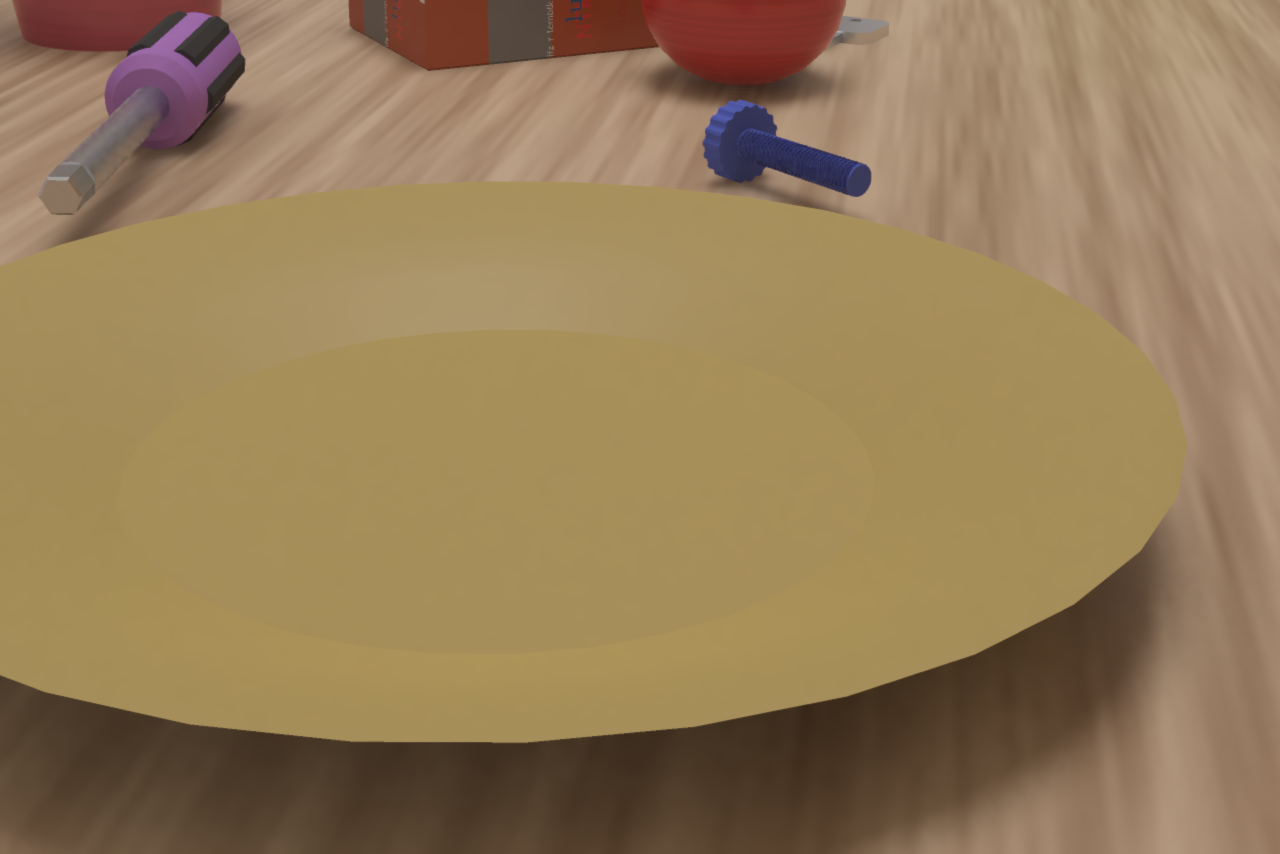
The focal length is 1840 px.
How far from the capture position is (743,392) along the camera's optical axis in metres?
0.319

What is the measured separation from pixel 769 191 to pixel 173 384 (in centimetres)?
17.7

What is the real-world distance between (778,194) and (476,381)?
143 millimetres

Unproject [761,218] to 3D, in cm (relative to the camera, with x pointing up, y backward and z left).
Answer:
(4.1, -36.3, -2.4)

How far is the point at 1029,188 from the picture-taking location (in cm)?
44.9

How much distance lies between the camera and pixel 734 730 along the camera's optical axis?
230mm

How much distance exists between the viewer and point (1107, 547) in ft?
0.768

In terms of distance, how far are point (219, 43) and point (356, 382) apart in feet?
0.676

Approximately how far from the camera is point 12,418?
28.8 cm

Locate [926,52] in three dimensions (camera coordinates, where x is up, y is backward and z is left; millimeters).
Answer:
(119, -586, -91)

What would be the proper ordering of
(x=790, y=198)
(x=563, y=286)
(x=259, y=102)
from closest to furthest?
1. (x=563, y=286)
2. (x=790, y=198)
3. (x=259, y=102)

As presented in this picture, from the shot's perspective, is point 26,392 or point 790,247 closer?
point 26,392

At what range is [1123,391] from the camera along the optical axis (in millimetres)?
284

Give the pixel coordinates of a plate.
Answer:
(546,460)

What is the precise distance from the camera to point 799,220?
0.361 m

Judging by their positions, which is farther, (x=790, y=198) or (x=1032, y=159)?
(x=1032, y=159)

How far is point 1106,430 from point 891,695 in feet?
0.203

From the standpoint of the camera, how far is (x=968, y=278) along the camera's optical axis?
33.2 centimetres
